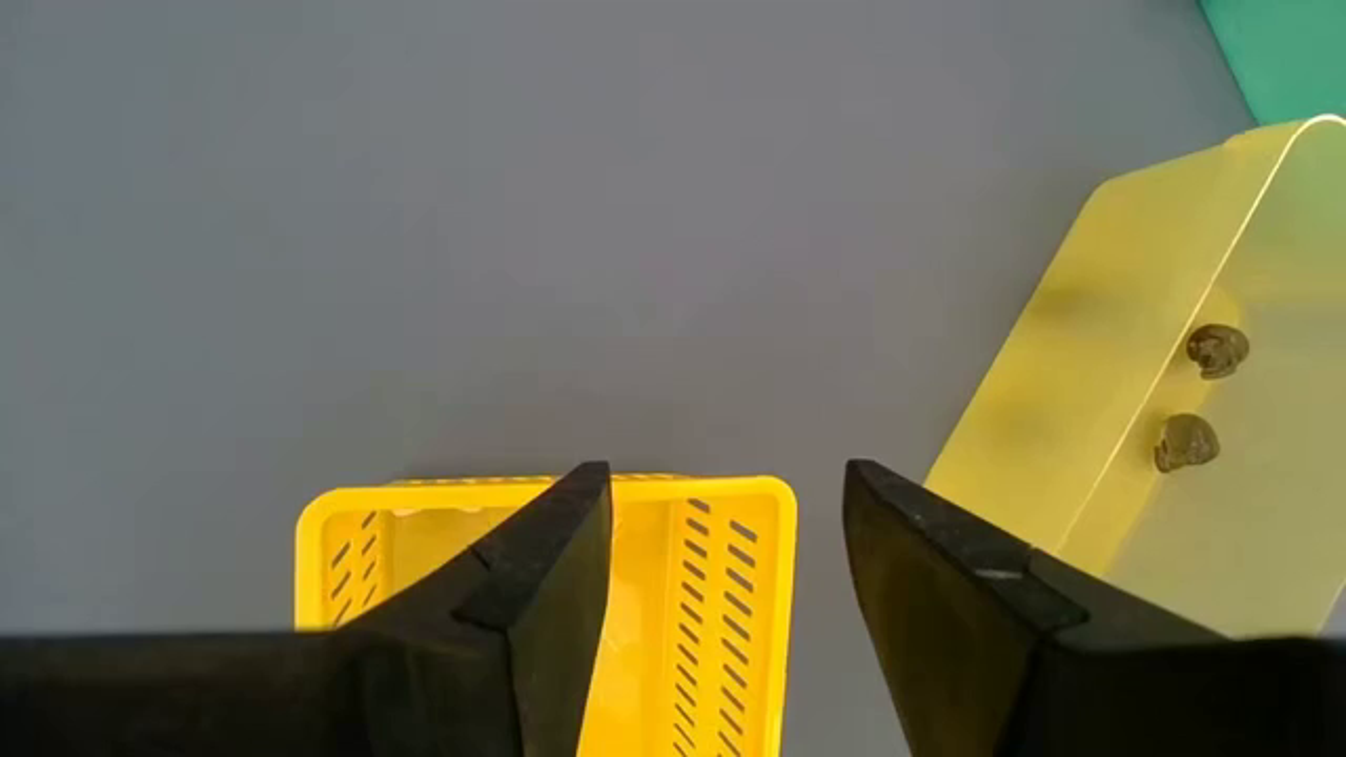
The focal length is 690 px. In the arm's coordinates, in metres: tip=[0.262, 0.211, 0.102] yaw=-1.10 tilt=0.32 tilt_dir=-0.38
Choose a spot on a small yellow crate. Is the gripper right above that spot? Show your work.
Small yellow crate: at (653, 610)
Going straight down, the gripper lands at: (622, 384)
Gap right in the picture ~ 0.010 m
Gap up in the picture ~ -0.076 m
Picture right, in the arm's axes = (cos(yaw), sin(yaw)) = (cos(-1.10), sin(-1.10)) = (0.454, -0.891)
Picture up, in the arm's axes = (-sin(yaw), cos(yaw)) = (0.891, 0.454)
Move = gap right * picture right + gap up * picture up = 0.010 * (0.454, -0.891) + (-0.076) * (0.891, 0.454) = (-0.063, -0.043) m
Goal = tip + move = (0.262, 0.211) + (-0.063, -0.043) = (0.199, 0.168) m
Length of the move = sqrt((-0.063)**2 + (-0.043)**2) = 0.076 m
Lined up (within 0.02 m)? 0.076 >= 0.02, so no
